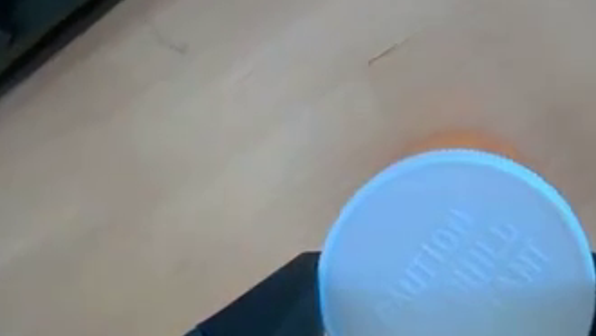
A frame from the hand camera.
Prompt: Please tell me the depth of the point at (391,136) as seen from the camera.
(1) 0.087 m (2) 0.152 m (3) 0.049 m
Response: 2

Prompt: Please tell me the depth of the point at (428,266) as seen from the camera.
(1) 0.009 m (2) 0.019 m (3) 0.041 m (4) 0.089 m
Response: 4

Prompt: Please tell me the depth of the point at (163,47) as seen from the camera.
(1) 0.316 m (2) 0.085 m (3) 0.164 m
Response: 3

Prompt: Please tell me the depth of the point at (376,37) as seen from the camera.
(1) 0.149 m (2) 0.226 m (3) 0.098 m
Response: 1

